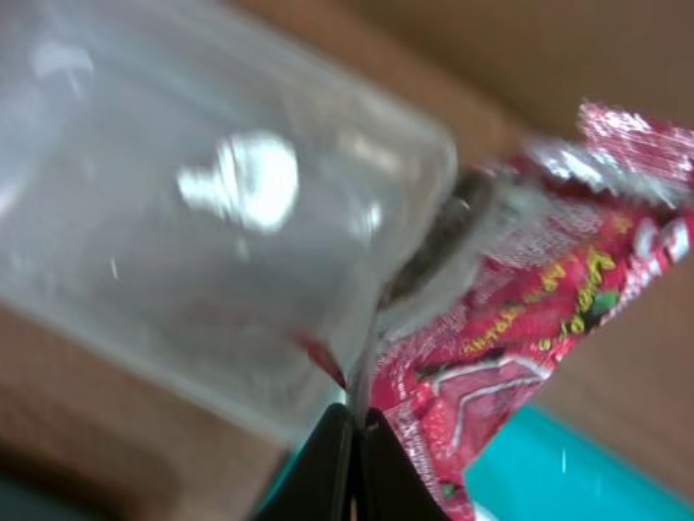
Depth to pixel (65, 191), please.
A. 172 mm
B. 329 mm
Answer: B.
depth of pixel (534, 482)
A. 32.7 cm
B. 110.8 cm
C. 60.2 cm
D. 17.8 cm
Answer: A.
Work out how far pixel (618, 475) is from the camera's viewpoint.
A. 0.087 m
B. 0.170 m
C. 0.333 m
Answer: C.
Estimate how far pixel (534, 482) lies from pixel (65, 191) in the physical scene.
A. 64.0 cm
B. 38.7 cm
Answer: B.
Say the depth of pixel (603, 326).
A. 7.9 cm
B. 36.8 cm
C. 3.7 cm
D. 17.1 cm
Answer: B.
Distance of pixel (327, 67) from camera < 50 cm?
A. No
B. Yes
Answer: B.
